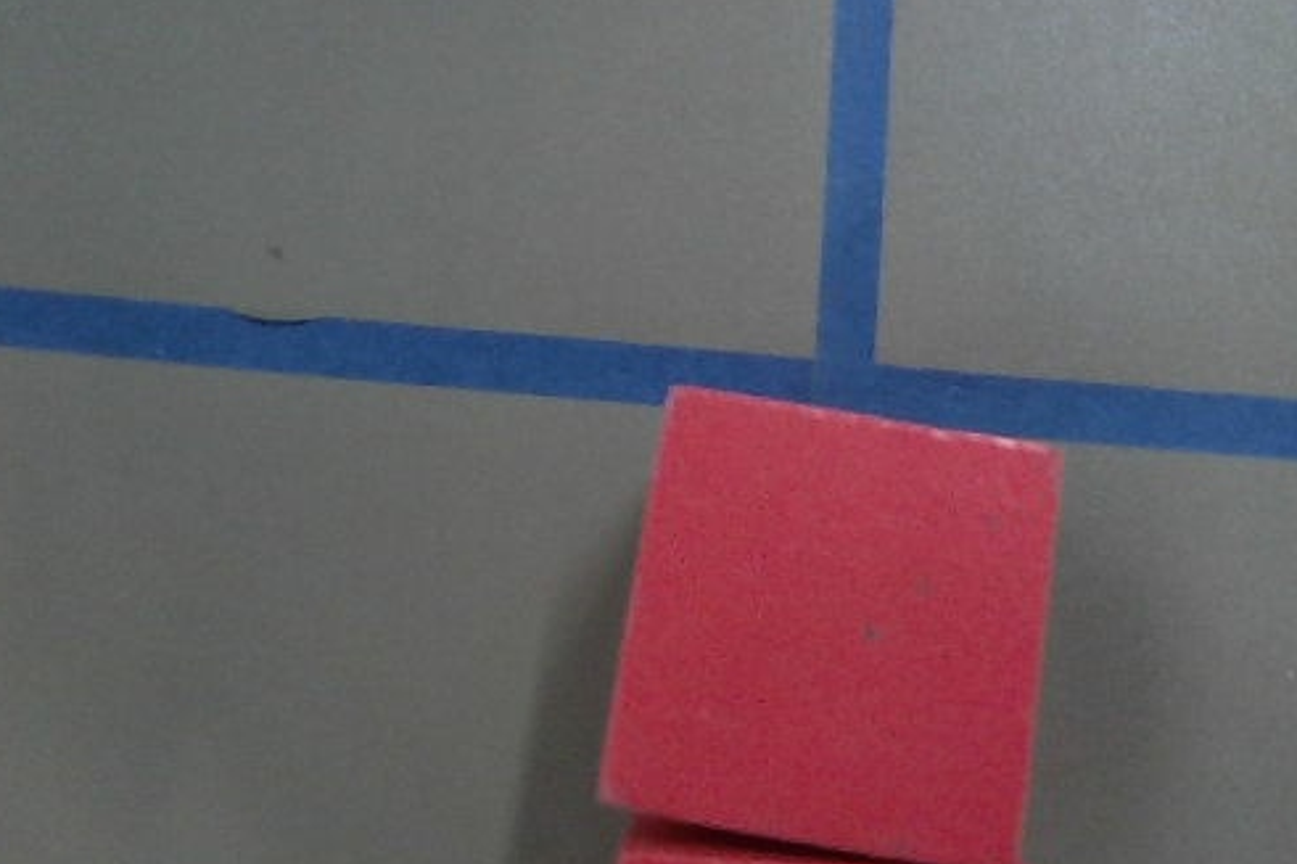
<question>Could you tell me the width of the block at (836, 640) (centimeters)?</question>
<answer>4.9 cm</answer>
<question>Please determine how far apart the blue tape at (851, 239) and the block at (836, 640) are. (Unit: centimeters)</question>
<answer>8.0 cm</answer>
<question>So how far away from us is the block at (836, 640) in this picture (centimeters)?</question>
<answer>14.6 cm</answer>
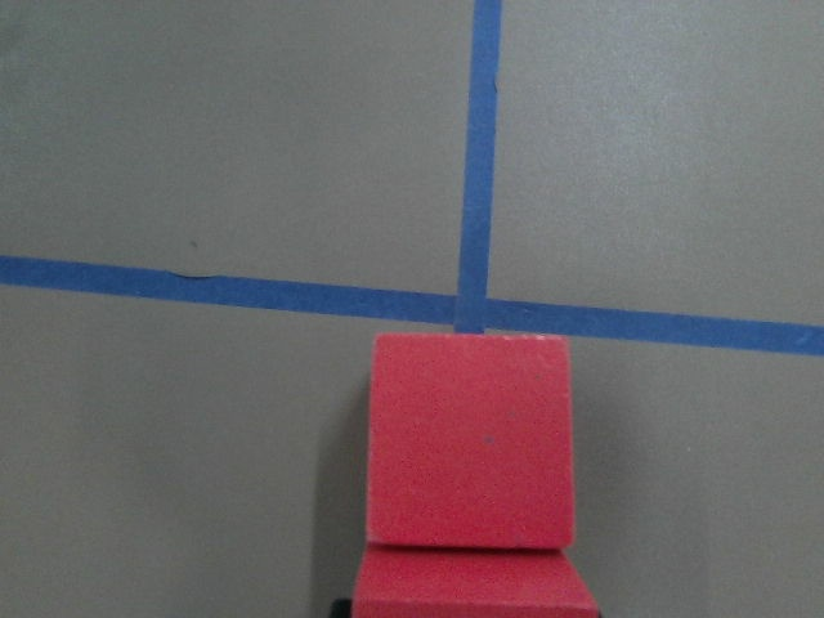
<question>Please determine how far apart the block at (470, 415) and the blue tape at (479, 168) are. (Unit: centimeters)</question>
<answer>9.6 cm</answer>
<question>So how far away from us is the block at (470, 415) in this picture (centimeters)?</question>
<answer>15.1 cm</answer>
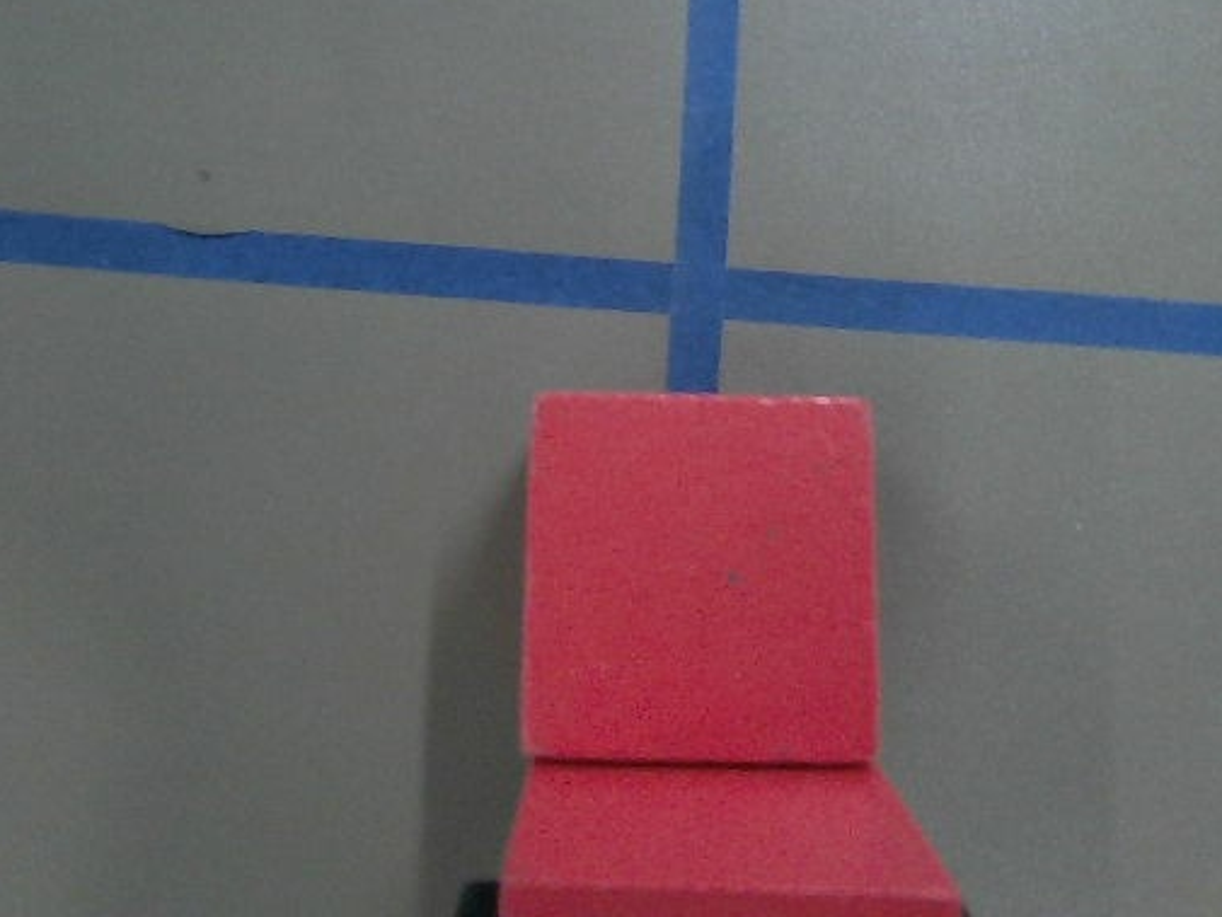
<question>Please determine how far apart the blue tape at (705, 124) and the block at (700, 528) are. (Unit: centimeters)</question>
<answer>9.2 cm</answer>
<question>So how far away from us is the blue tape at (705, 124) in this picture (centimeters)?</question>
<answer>21.8 cm</answer>
